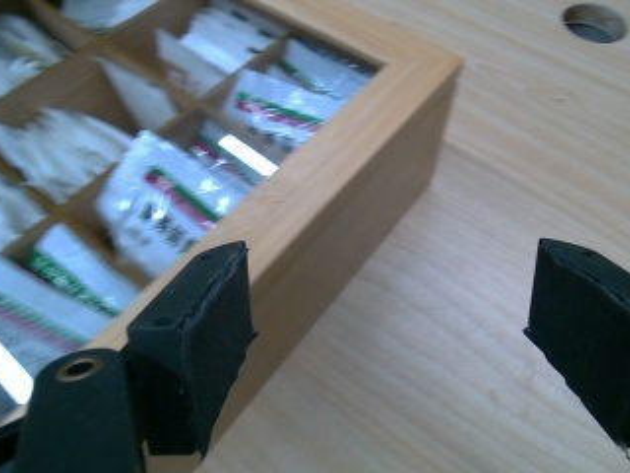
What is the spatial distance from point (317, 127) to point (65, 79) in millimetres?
122

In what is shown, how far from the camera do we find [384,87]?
16.8 cm

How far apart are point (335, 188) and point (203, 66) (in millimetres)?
105

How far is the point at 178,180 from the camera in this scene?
165 mm

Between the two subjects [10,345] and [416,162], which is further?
[416,162]

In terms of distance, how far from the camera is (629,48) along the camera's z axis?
0.973 feet

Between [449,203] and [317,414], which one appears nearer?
[317,414]

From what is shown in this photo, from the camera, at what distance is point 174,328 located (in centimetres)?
6.5

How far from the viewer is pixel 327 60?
19.3 centimetres

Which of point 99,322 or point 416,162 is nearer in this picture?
point 99,322

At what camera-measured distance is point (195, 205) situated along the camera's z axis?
0.159 meters

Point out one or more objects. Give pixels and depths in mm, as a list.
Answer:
- wooden tea box (353, 188): 154 mm

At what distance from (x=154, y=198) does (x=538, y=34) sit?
0.999ft

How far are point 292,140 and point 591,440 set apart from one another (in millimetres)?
183

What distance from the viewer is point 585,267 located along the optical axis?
0.247 ft

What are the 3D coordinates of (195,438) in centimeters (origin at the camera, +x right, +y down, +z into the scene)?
(-1.8, 3.2, 6.9)

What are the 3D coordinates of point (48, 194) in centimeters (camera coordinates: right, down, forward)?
(-10.0, -1.6, 17.1)

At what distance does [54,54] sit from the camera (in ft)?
0.719
